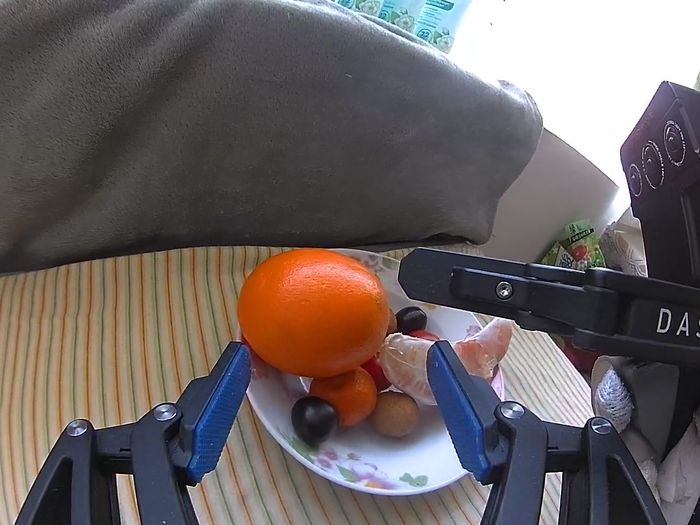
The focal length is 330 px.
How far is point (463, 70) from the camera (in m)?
0.222
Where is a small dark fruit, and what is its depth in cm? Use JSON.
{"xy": [313, 415], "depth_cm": 13.9}
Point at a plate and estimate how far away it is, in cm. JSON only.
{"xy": [366, 461], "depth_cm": 14.5}
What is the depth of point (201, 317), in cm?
19.4
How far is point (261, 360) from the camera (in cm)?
16.1
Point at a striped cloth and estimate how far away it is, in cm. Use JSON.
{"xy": [101, 341], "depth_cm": 15.3}
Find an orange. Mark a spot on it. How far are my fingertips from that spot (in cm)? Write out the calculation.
Where the fingertips would meet: pixel (340, 346), depth ≈ 13.1 cm
Orange: pixel (313, 312), depth ≈ 13.7 cm
Forward = object depth - fingertip depth = 13.7 - 13.1 = 0.6 cm
Right of the fingertips ≈ -1.1 cm
Down from the fingertips ≈ -1.3 cm
Straight-line distance = sqrt(forward^2 + right^2 + down^2) = sqrt(0.6^2 + (-1.1)^2 + (-1.3)^2) = 1.8 cm
